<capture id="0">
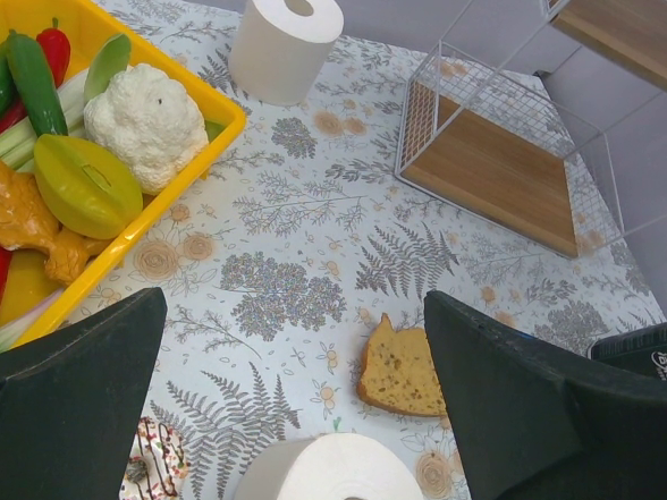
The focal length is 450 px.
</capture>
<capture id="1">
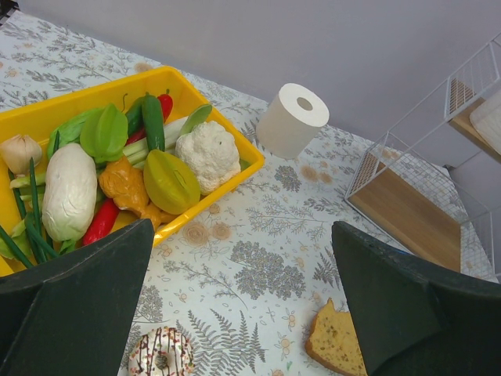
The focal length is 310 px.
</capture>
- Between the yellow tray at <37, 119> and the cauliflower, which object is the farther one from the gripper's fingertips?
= yellow tray
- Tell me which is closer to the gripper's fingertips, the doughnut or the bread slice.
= doughnut
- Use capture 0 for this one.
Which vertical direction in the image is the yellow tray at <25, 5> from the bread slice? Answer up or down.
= up
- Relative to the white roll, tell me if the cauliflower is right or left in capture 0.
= left
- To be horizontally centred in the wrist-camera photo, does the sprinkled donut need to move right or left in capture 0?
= right
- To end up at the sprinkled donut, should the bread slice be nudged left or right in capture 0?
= left
